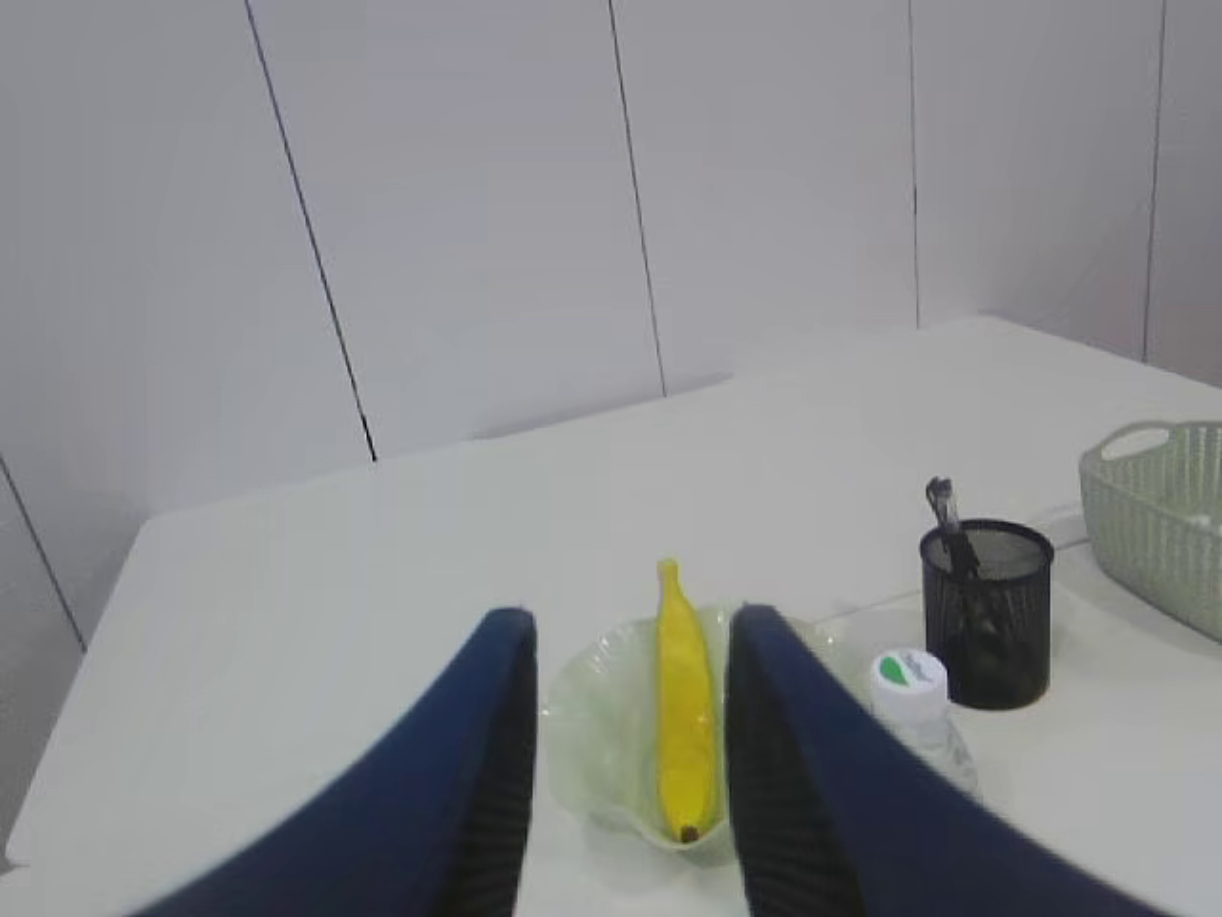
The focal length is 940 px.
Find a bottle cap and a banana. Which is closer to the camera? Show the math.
Bottle cap: at (905, 677), depth ≈ 40.4 cm
Banana: at (684, 679), depth ≈ 63.8 cm
Depths: 40.4 < 63.8
Closer to the camera: bottle cap
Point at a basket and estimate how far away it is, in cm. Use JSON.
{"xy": [1159, 482], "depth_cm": 78.7}
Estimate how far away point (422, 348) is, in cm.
120.5
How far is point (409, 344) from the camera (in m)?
1.197
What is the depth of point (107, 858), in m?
0.633
